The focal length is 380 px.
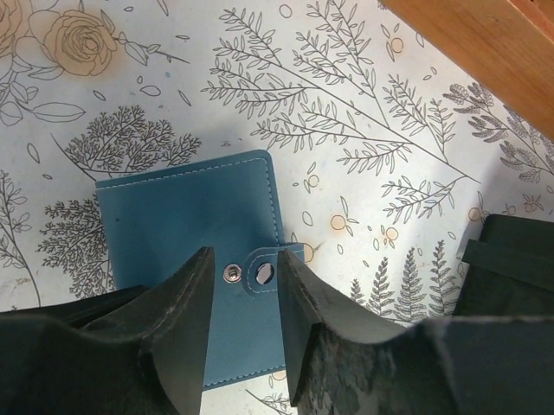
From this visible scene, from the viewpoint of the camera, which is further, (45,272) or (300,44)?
(300,44)

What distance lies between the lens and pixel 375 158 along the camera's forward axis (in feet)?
0.667

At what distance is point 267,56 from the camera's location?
178 millimetres

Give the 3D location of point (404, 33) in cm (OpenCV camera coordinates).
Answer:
(6.6, -9.0, 20.0)

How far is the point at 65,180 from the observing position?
156 millimetres

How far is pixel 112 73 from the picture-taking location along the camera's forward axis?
0.516ft

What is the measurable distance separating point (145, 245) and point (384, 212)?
0.417 ft

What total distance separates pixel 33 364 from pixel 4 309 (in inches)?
6.36

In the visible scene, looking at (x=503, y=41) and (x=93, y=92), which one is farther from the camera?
(x=503, y=41)

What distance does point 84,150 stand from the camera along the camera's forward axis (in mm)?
157

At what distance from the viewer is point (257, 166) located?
159mm

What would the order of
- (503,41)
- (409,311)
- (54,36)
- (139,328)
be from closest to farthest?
1. (139,328)
2. (54,36)
3. (503,41)
4. (409,311)

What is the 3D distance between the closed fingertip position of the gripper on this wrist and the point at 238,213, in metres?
0.021

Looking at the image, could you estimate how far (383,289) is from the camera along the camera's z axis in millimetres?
215

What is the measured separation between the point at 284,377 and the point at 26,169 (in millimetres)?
163

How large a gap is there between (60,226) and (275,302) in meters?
0.102

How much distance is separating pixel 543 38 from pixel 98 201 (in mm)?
200

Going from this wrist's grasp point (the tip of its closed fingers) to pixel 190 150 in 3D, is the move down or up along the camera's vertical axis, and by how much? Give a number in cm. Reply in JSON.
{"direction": "up", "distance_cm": 4.6}

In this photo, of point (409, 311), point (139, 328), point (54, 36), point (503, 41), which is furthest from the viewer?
point (409, 311)

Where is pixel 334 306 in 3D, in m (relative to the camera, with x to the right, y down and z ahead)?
(0.013, 0.023, 0.089)

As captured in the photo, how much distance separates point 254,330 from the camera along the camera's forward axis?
170mm

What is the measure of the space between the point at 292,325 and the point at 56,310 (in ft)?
0.255

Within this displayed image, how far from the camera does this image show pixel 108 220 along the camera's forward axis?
0.149 m

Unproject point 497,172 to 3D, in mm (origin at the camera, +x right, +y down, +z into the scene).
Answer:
(129, -21, 230)

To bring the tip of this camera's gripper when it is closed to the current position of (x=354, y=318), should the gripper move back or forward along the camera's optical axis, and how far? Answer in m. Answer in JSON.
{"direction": "back", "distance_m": 0.067}

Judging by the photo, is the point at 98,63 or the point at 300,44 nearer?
the point at 98,63

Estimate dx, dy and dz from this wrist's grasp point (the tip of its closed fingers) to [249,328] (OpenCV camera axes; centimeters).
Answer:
(0.0, 3.5, 2.1)
